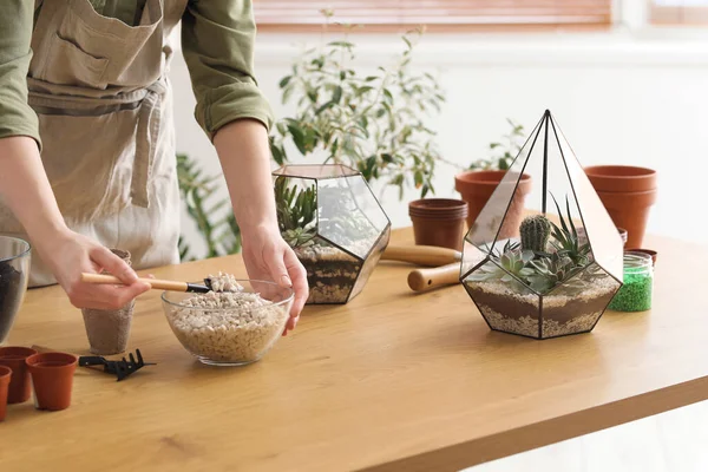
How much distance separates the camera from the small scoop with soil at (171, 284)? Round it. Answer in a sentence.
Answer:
From the viewpoint of this photo, the small scoop with soil at (171, 284) is 62in away.
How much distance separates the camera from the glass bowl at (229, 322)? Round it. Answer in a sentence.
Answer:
From the viewpoint of this photo, the glass bowl at (229, 322) is 62in away.
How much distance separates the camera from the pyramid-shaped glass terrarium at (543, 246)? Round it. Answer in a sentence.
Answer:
From the viewpoint of this photo, the pyramid-shaped glass terrarium at (543, 246) is 67in away.
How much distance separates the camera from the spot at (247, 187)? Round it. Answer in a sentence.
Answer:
From the viewpoint of this photo, the spot at (247, 187) is 70in away.
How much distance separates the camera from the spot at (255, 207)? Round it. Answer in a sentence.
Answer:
From the viewpoint of this photo, the spot at (255, 207) is 69in away.
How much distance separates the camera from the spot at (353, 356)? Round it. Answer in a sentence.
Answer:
From the viewpoint of this photo, the spot at (353, 356) is 65in away.
